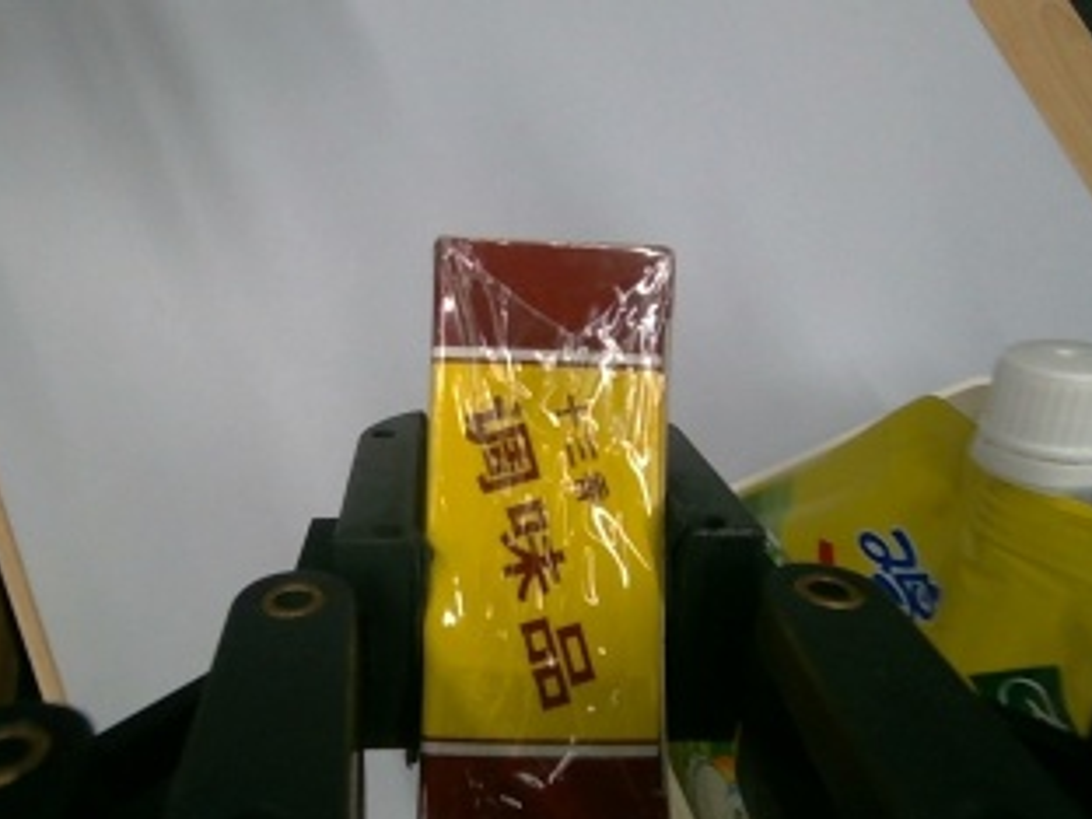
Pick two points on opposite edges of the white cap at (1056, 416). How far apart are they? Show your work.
Real size ≈ 2.5 cm
Endpoints: (1040, 488), (1072, 345)
Size in pixels = √((1072 - 1040)² + (488 - 345)²) = 147 px
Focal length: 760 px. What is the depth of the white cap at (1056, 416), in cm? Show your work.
Depth = focal length · real size / size in pixels = 760 · 2.5 / 147 = 12.9 cm
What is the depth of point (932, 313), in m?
0.344
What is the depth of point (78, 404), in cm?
31.4
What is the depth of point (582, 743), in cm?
7.9
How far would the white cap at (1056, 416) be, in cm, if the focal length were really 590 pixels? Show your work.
Depth = focal length · real size / size in pixels = 590 · 2.5 / 147 = 10.0 cm
